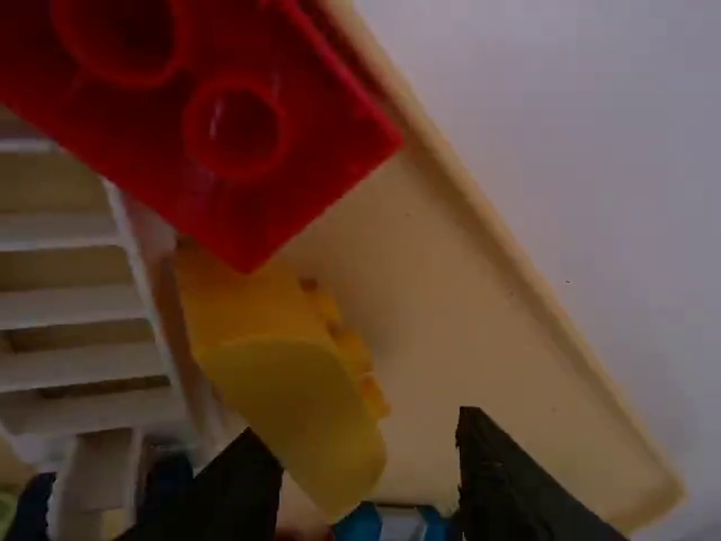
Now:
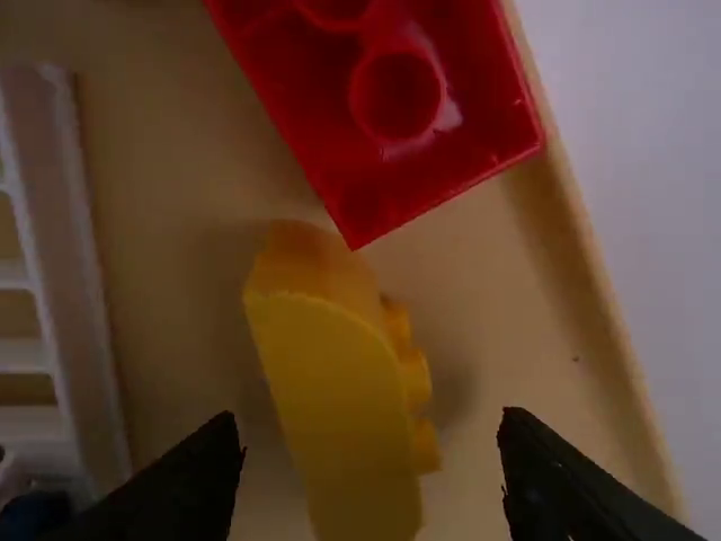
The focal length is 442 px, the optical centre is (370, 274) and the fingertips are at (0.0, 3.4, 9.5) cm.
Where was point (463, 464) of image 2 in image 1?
[407, 386]
